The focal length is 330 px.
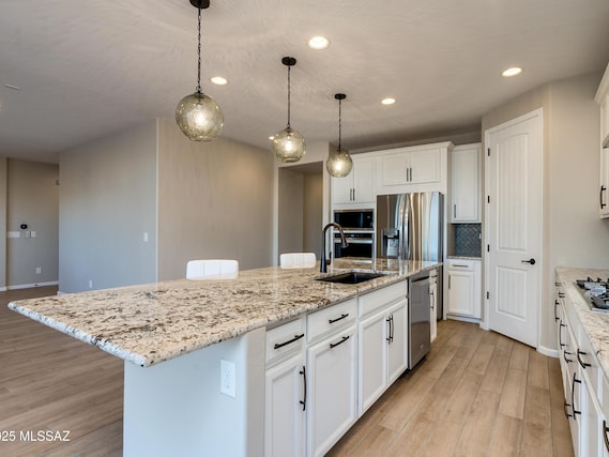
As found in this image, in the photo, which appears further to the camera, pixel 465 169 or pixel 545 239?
pixel 465 169

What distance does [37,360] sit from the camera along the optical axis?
318 cm

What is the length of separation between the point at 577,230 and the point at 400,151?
2441mm

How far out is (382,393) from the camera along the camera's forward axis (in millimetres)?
2219

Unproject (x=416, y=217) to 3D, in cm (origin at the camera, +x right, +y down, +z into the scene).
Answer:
(154, -15, 444)

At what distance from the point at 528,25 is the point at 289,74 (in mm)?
1877

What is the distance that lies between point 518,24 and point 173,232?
4.20 metres

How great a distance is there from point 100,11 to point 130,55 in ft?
1.81

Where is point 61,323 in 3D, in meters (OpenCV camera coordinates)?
(-0.81, 0.32, 1.14)

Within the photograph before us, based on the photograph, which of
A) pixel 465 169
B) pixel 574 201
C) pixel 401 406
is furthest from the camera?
pixel 465 169

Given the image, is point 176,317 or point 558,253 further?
point 558,253

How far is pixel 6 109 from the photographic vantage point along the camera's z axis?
408cm

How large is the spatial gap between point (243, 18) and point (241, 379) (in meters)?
2.21

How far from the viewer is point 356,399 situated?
6.20ft

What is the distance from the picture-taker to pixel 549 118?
302cm

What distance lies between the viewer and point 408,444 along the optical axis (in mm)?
1826

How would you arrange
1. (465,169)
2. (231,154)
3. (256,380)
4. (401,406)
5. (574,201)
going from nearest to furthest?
(256,380), (401,406), (574,201), (465,169), (231,154)

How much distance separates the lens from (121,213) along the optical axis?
15.8ft

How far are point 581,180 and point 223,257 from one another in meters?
4.57

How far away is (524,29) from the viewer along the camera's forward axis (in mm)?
2258

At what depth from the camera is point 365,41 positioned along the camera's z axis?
2.46 m

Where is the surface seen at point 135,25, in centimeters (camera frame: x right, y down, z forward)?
(-116, -140, 233)

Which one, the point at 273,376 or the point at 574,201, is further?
the point at 574,201
